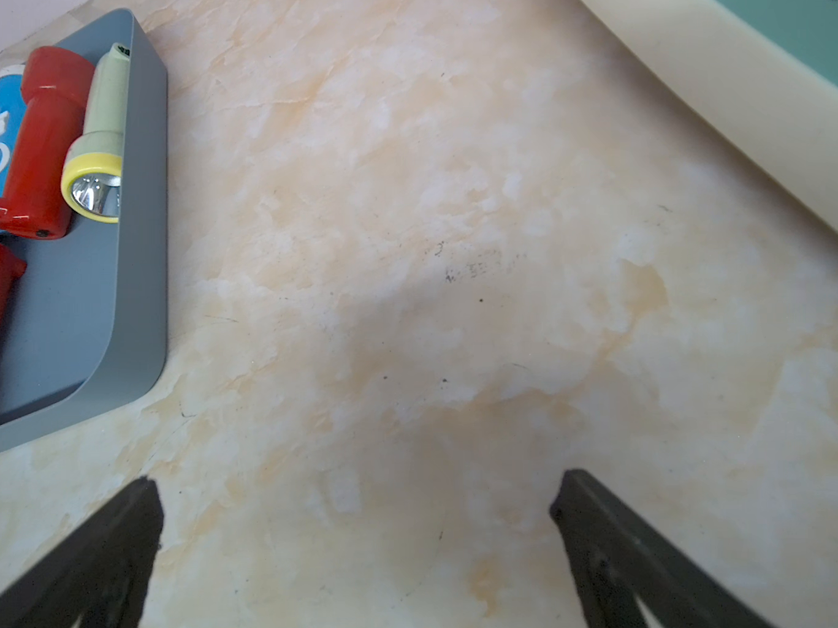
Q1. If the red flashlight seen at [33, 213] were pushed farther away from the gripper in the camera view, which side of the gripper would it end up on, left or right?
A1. left

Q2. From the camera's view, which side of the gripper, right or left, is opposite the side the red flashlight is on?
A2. right

